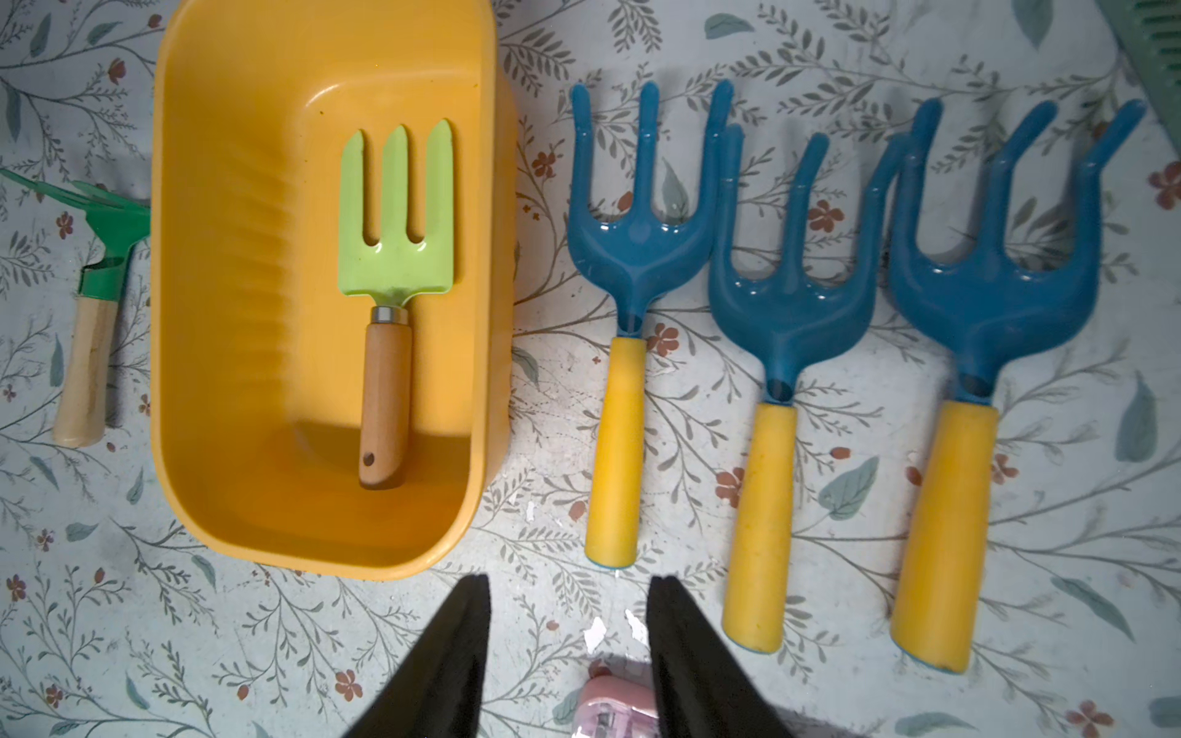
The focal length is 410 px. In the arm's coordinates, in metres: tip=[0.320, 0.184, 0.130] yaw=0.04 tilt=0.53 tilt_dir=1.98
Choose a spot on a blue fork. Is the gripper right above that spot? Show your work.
Blue fork: at (998, 311)
Spot straight below the gripper: (622, 482)
Offset right in the image: about 0.157 m
Offset up in the image: about 0.074 m
Image right, in the arm's axes = (cos(yaw), sin(yaw)) = (cos(0.04), sin(0.04)) = (0.999, 0.040)
Image up, in the arm's axes = (-sin(yaw), cos(yaw)) = (-0.040, 0.999)
Move = offset right * image right + offset up * image up = 0.157 * (0.999, 0.040) + 0.074 * (-0.040, 0.999) = (0.154, 0.080) m
Target = tip + move = (0.320, 0.184) + (0.154, 0.080) = (0.474, 0.264) m
Length of the move = sqrt(0.154^2 + 0.080^2) = 0.174 m
Lined up (within 0.02 m)? 0.174 >= 0.02, so no
